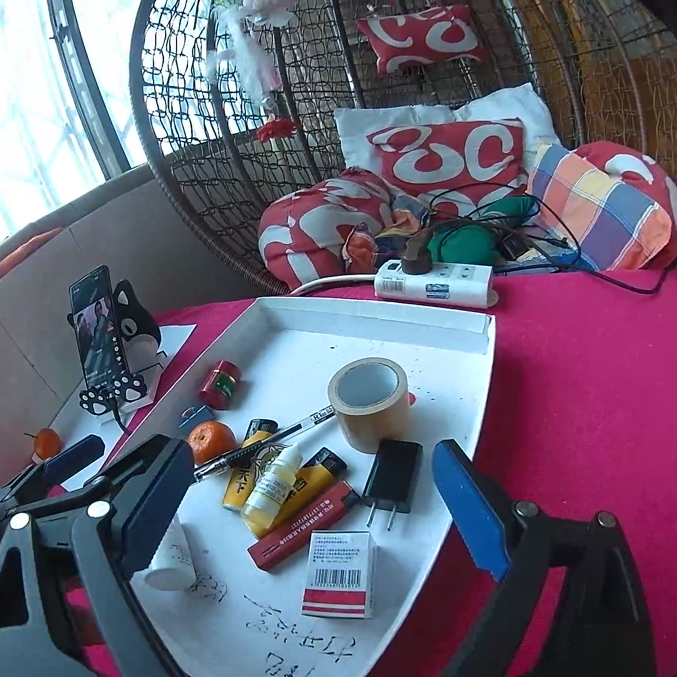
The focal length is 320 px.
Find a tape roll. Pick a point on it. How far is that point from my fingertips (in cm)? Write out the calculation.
Where the fingertips would meet: pixel (314, 440), depth: about 12.9 cm
Tape roll: pixel (368, 391), depth: about 21.1 cm
Forward = object depth - fingertip depth = 21.1 - 12.9 = 8.2 cm
Right of the fingertips: about 3.7 cm
Down from the fingertips: about -1.0 cm
Total distance = sqrt(forward^2 + right^2 + down^2) = sqrt(8.2^2 + 3.7^2 + (-1.0)^2) = 9.1 cm
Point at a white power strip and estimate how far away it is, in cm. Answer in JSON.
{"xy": [450, 283], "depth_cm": 28.8}
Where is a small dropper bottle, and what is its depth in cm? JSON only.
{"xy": [270, 492], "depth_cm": 18.2}
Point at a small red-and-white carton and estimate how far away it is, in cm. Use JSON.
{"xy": [340, 567], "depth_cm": 13.3}
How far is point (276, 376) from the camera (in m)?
0.308
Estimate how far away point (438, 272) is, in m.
0.304
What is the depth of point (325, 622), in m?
0.134
